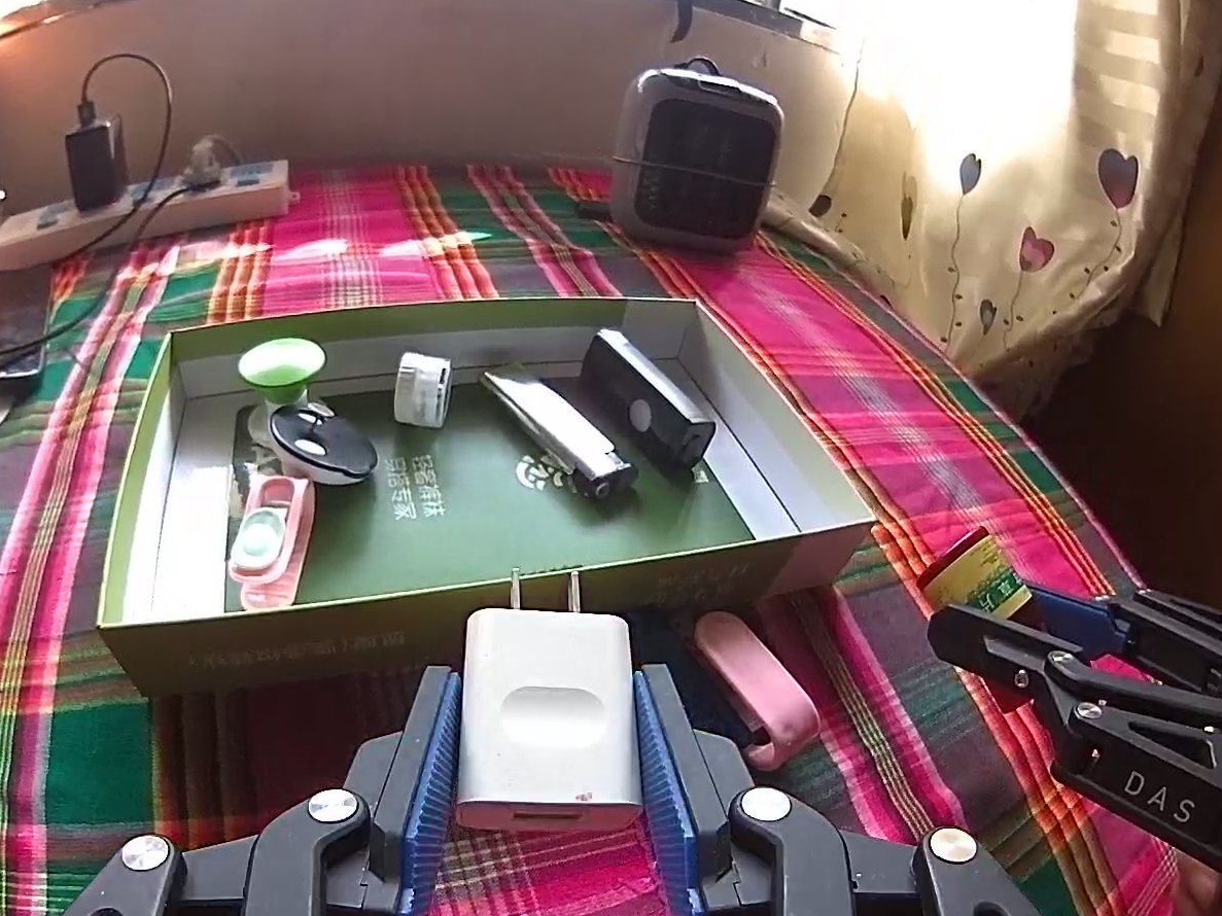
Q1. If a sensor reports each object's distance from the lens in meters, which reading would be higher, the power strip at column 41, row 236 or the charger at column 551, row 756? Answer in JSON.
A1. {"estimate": "the power strip"}

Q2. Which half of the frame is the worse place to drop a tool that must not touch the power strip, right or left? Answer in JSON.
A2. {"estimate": "left"}

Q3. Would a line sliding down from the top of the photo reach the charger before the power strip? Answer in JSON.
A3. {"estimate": "no"}

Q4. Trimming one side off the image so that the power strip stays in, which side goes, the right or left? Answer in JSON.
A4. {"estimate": "right"}

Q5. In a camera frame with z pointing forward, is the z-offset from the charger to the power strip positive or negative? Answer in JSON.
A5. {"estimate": "positive"}

